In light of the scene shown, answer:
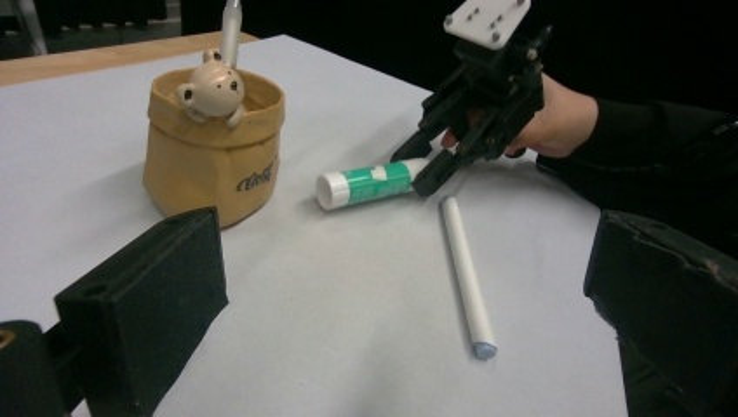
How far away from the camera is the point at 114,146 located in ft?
0.921

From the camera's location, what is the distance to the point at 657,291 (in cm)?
6.9

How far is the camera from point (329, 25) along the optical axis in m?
1.019

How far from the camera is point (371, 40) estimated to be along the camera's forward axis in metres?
0.949

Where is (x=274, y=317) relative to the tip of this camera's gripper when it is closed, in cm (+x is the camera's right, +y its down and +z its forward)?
(-6.0, 5.0, 8.7)

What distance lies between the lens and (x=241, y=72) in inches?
9.92

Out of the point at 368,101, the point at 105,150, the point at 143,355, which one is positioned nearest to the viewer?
the point at 143,355

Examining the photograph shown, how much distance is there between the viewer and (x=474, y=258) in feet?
0.919

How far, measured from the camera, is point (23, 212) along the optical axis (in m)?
0.214

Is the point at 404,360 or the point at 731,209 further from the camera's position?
the point at 731,209

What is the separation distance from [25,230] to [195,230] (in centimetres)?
20.0

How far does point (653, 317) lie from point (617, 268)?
0.037 feet

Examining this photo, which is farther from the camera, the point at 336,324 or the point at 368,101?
the point at 368,101

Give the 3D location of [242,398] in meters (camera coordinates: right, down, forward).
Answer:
(-0.055, 0.083, 0.164)

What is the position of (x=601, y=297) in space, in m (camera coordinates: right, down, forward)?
(0.051, 0.020, 0.083)

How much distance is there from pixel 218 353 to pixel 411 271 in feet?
0.417

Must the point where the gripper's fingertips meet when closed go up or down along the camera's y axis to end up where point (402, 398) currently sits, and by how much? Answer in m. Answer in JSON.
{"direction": "down", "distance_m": 0.084}

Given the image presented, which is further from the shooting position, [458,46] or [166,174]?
[458,46]

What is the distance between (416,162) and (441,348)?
151 mm

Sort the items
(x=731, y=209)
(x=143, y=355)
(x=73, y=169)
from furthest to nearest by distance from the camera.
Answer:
(x=731, y=209)
(x=73, y=169)
(x=143, y=355)

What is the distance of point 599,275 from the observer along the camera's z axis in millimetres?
83

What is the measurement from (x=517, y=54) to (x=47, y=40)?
7.507 ft

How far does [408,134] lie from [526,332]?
0.830ft

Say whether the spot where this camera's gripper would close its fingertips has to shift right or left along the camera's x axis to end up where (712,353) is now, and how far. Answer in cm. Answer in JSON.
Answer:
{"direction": "right", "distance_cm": 4.6}

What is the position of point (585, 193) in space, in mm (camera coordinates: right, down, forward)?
(228, -16, 395)

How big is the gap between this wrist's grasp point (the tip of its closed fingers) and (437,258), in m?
0.163

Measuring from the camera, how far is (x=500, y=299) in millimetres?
252
